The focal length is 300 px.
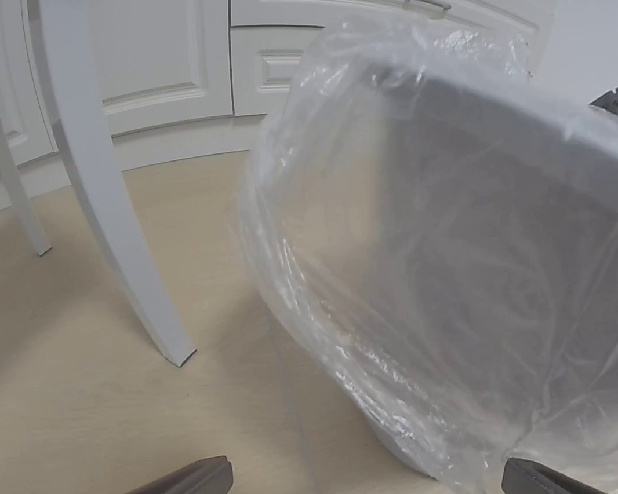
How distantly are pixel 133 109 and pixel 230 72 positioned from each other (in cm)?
20.7

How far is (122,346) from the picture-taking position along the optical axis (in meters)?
0.29

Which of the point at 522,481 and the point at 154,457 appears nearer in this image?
the point at 522,481

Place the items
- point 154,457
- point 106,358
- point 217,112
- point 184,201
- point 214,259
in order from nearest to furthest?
point 154,457, point 106,358, point 214,259, point 184,201, point 217,112

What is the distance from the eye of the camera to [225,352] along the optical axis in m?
0.28

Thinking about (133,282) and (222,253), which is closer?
(133,282)

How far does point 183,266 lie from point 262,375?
19.7cm

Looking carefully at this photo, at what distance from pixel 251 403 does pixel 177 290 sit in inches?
6.93

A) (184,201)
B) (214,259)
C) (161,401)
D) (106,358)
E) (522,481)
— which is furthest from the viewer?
(184,201)

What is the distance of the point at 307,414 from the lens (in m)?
0.23

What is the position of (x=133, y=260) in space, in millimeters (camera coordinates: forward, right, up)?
(199, -122, -5)

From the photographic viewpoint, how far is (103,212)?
0.17 m

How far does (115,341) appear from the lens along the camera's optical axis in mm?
291

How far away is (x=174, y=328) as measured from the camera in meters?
0.25

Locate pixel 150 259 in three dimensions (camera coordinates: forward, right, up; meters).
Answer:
(0.211, -0.115, -0.005)

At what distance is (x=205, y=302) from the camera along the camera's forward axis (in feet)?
1.10

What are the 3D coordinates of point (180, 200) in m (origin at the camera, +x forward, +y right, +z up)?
(0.529, -0.226, 0.087)

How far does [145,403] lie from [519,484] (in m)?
0.29

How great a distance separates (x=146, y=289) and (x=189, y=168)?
483 mm

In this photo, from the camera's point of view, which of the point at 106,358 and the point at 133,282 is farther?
the point at 106,358

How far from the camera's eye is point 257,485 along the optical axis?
18.1 cm

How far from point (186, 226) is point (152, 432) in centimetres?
31.1

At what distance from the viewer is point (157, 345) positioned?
26.0 centimetres
